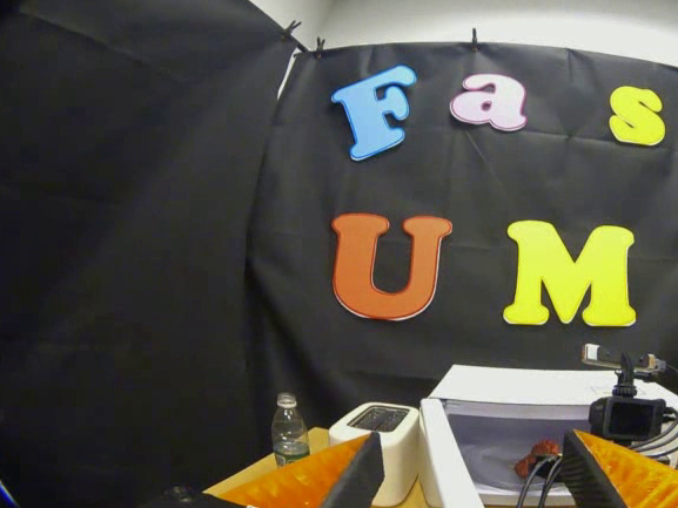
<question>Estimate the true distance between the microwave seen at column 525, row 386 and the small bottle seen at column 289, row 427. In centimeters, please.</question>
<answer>~39.0 centimeters</answer>
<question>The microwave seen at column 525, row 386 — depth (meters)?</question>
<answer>0.522 meters from the camera.</answer>
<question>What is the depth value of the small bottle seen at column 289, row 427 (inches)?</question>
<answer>That's 20.5 inches.</answer>
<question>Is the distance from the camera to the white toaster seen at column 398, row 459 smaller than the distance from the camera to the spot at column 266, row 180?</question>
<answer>yes</answer>
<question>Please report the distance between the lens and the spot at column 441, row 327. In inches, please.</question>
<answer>32.9 inches.</answer>
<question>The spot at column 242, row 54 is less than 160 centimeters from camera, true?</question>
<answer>yes</answer>
